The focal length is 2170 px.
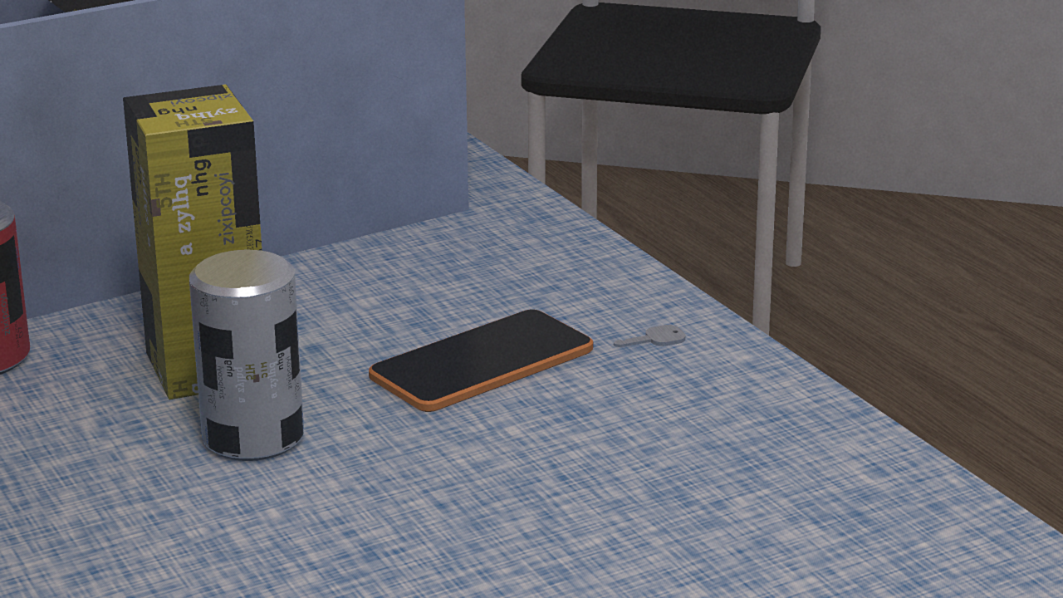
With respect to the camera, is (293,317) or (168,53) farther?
(168,53)

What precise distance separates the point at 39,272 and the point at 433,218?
0.329 meters

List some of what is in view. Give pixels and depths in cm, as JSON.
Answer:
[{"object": "can", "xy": [247, 354], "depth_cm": 135.2}, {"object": "phone", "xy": [479, 360], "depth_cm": 149.7}]

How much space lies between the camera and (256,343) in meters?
1.350

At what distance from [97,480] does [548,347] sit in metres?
0.330

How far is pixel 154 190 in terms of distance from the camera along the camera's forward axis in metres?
1.399

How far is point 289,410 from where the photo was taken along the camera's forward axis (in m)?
1.384

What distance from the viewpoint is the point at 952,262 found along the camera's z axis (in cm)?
393.4

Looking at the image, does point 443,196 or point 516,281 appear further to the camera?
point 443,196

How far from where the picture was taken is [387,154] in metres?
1.694

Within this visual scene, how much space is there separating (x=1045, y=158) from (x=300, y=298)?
9.136 ft

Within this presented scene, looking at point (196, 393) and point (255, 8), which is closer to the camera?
point (196, 393)

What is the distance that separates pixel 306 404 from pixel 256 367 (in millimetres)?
107

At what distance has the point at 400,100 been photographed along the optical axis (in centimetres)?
168.3

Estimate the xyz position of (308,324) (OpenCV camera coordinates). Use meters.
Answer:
(-0.161, 0.018, 1.568)

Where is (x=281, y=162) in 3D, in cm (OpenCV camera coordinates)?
(-18.9, -10.4, 164.6)

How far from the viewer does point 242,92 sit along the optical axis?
1.606 meters

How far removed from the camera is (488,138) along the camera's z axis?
4410mm
